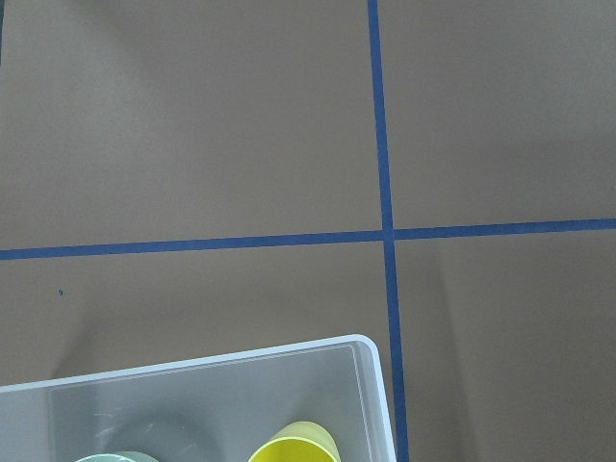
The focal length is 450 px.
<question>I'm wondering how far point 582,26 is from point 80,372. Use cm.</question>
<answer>Taking depth into account, point 80,372 and point 582,26 are 57.9 cm apart.</answer>
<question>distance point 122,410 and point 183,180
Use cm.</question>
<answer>Between point 122,410 and point 183,180, the distance is 22.1 cm.</answer>
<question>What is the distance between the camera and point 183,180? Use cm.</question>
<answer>Looking through the camera, point 183,180 is about 43.7 cm away.</answer>
